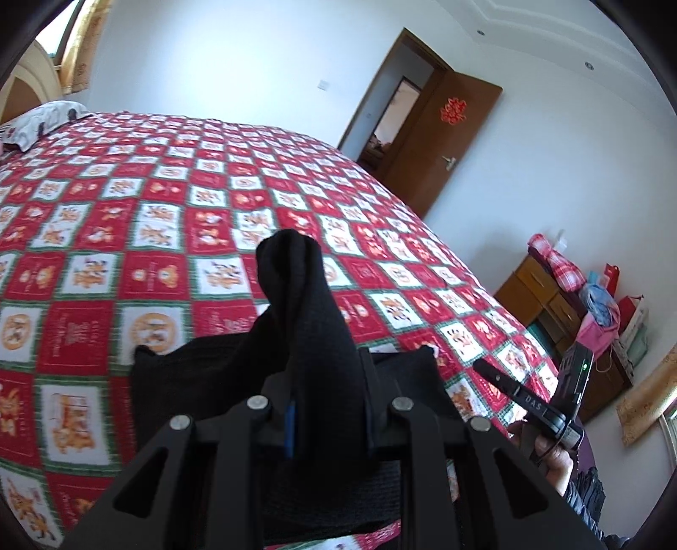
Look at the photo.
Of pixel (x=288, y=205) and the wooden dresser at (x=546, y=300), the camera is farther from the wooden dresser at (x=546, y=300).
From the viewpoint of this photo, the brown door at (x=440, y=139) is 222.2cm away.
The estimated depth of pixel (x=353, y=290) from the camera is 41.6cm.
